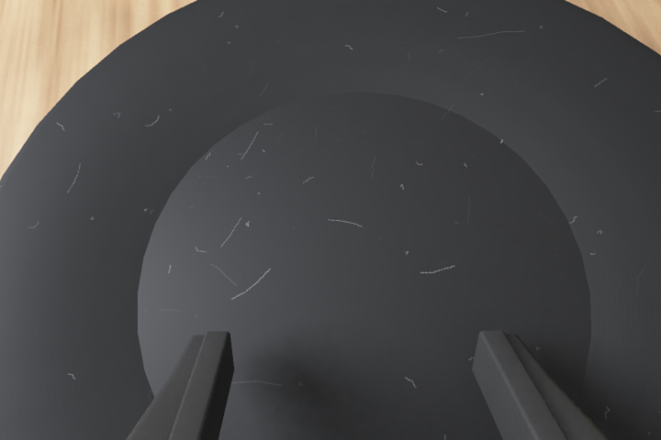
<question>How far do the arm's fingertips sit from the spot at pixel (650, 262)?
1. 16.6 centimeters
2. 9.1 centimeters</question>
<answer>2</answer>
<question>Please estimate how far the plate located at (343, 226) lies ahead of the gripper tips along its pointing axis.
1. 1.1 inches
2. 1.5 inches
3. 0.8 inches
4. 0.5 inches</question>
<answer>2</answer>
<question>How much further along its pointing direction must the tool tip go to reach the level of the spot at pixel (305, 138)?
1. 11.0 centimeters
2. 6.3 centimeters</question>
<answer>2</answer>
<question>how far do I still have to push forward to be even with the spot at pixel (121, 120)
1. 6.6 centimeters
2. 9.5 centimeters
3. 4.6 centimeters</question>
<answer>1</answer>
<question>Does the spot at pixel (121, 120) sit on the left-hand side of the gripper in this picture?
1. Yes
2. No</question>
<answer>1</answer>
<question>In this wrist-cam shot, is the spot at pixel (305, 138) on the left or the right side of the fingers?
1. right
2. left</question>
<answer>2</answer>
